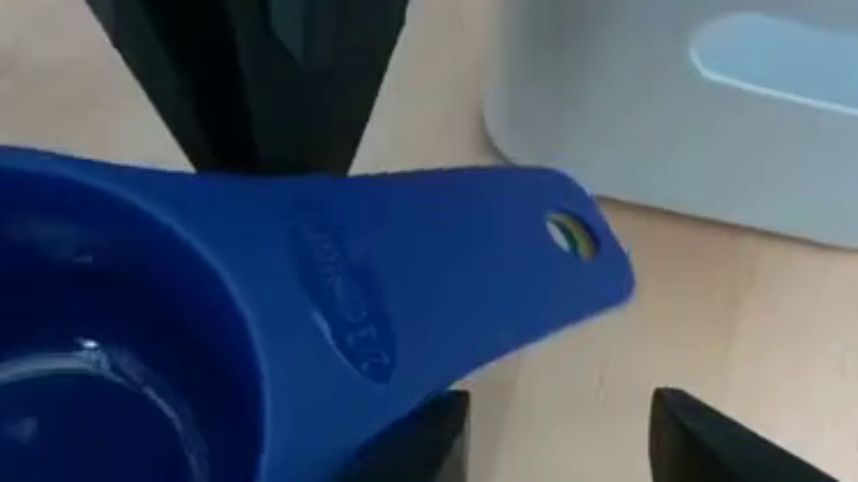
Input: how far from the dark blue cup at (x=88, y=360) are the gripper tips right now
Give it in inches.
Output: 2.8 inches.
